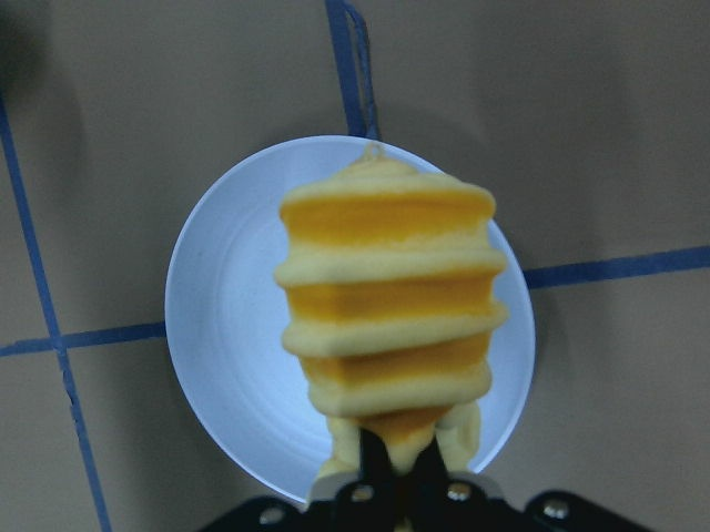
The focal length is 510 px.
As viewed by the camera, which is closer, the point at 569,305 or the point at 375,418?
the point at 375,418

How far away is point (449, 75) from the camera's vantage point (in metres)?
0.255

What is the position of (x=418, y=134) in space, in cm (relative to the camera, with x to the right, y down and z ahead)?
(2.9, -6.6, 26.4)

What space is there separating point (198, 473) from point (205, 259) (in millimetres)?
150

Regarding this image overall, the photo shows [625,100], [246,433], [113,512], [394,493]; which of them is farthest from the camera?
[113,512]

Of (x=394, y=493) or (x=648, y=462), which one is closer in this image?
(x=394, y=493)

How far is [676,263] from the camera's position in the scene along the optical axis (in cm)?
23.7

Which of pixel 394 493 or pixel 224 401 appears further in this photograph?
pixel 224 401

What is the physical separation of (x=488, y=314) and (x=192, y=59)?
0.813 feet

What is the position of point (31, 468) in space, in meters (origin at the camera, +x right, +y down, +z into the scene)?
(-0.250, 0.156, 0.385)

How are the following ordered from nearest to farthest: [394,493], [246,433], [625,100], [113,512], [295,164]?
1. [394,493]
2. [625,100]
3. [295,164]
4. [246,433]
5. [113,512]

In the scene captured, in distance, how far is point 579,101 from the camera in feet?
0.785

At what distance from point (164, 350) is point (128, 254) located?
0.067m

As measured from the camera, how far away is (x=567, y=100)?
24.1 centimetres

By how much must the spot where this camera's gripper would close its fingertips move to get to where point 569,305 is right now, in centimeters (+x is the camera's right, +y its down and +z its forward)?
(9.2, -3.9, 9.4)

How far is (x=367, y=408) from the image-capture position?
0.415 feet

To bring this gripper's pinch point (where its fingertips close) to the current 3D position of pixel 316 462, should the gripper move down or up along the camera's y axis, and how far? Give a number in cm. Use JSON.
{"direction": "down", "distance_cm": 5.6}

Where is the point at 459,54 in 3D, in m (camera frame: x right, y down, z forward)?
(0.048, -0.102, 0.252)

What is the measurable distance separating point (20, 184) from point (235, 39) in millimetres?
188

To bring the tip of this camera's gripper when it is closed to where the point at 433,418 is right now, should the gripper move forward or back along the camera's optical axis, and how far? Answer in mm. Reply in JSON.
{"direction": "back", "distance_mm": 28}

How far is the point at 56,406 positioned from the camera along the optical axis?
1.207 feet

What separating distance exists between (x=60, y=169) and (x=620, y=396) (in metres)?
0.359

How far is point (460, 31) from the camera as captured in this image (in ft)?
0.821

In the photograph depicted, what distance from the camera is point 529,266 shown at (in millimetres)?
257

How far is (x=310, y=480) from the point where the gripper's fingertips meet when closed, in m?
0.151

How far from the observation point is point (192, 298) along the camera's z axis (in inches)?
11.73

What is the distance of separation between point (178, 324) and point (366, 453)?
7.67 inches
